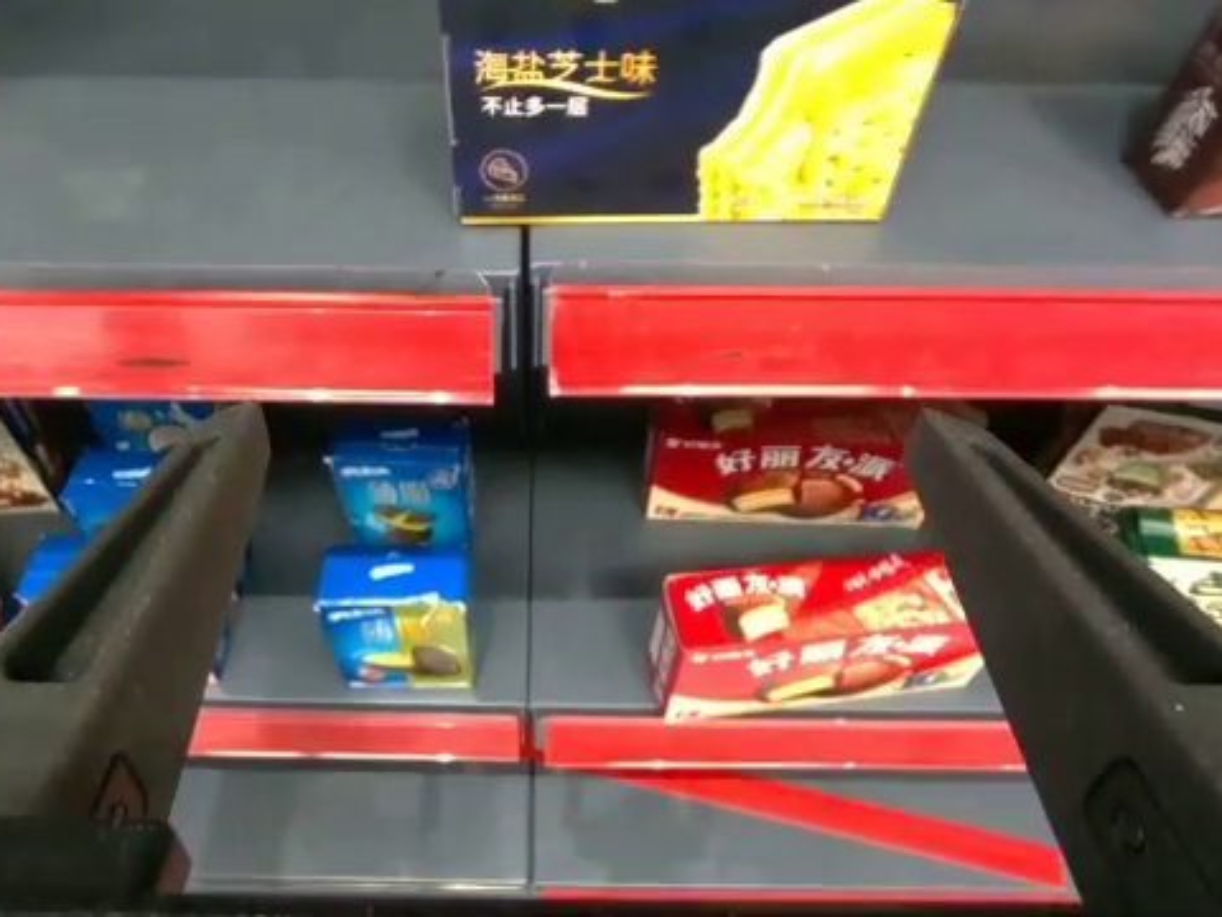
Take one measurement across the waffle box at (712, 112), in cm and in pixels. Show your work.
True size ≈ 15.3 cm
Edges: (451, 112), (917, 112)
Size in pixels = 917 - 451 = 466 px
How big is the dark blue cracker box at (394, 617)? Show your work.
True size ≈ 9.7 cm
Edges: (319, 617), (467, 617)
Size in pixels = 467 - 319 = 148 px
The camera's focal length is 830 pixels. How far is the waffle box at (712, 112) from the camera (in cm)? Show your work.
Distance from the camera = focal length * true size / size in pixels = 830 * 15.3 / 466 = 27.3 cm
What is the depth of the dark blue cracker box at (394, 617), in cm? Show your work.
Distance from the camera = focal length * true size / size in pixels = 830 * 9.7 / 148 = 54.4 cm
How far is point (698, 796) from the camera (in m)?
0.913
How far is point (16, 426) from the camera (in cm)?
65.9
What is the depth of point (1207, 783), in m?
0.067
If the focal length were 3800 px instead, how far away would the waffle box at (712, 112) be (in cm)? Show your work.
Distance from the camera = focal length * true size / size in pixels = 3800 * 15.3 / 466 = 124.8 cm
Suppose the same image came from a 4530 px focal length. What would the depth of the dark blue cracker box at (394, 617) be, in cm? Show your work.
Distance from the camera = focal length * true size / size in pixels = 4530 * 9.7 / 148 = 296.9 cm
